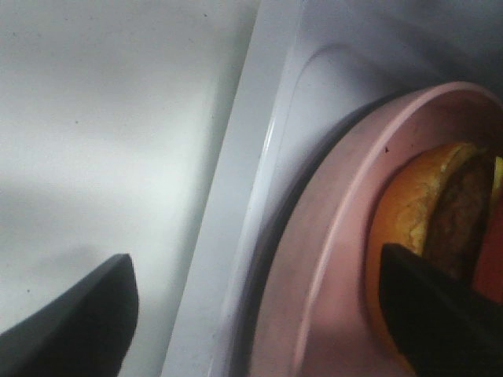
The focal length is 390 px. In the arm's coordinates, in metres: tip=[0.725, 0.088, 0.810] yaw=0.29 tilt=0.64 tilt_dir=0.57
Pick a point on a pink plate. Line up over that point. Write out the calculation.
Pink plate: at (334, 329)
Where the gripper would land: (252, 276)
Offset right in the picture ~ 0.050 m
Offset up in the picture ~ -0.041 m
Picture right, in the arm's axes = (cos(yaw), sin(yaw)) = (cos(0.29), sin(0.29)) = (0.958, 0.286)
Picture up, in the arm's axes = (-sin(yaw), cos(yaw)) = (-0.286, 0.958)
Move = offset right * picture right + offset up * picture up = 0.050 * (0.958, 0.286) + (-0.041) * (-0.286, 0.958) = (0.060, -0.025) m
New position = tip + move = (0.725, 0.088) + (0.060, -0.025) = (0.785, 0.063) m
Length of the move = sqrt(0.060**2 + (-0.025)**2) = 0.065 m
Lined up to begin with (within 0.02 m)? 0.065 >= 0.02, so no
